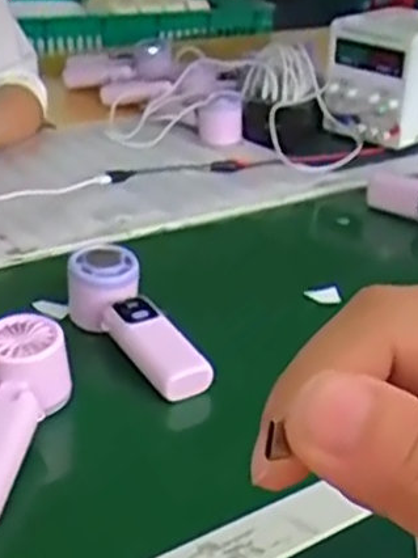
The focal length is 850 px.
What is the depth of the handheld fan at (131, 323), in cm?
67.1
